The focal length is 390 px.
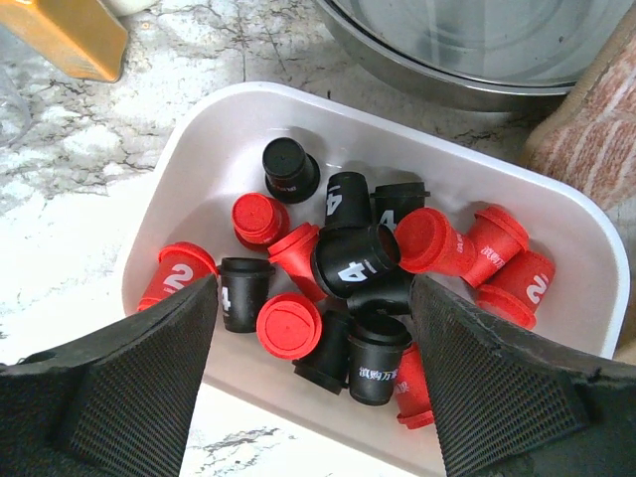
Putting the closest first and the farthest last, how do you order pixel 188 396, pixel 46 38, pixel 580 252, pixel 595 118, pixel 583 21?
pixel 188 396 → pixel 595 118 → pixel 580 252 → pixel 46 38 → pixel 583 21

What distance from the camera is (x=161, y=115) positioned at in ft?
0.919

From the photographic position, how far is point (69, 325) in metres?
0.268

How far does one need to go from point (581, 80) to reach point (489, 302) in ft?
0.393

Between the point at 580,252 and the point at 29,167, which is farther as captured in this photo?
the point at 29,167

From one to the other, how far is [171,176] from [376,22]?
0.598 feet

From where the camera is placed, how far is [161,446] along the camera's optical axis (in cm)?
9.6

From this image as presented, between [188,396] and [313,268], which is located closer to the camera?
[188,396]

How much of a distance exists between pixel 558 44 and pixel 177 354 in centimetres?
30.7

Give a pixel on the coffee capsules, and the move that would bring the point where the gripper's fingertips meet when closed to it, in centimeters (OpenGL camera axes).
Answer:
(355, 260), offset (2.4, 0.8, -5.2)

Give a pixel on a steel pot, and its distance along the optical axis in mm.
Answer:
[477, 51], 271 mm

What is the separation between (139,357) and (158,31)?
0.285 m

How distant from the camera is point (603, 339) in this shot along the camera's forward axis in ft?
0.606

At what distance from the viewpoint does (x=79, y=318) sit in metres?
0.268

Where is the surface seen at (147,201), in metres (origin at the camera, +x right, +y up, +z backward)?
(-0.092, 0.021, -0.206)

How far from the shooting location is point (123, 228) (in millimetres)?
273

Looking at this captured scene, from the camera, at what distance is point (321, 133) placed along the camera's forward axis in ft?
0.770

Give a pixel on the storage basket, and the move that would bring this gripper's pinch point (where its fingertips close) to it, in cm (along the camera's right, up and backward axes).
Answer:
(189, 149), offset (-6.8, 6.9, -7.0)

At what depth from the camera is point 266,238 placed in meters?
0.234

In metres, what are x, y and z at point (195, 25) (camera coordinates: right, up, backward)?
(-0.092, 0.160, -0.286)
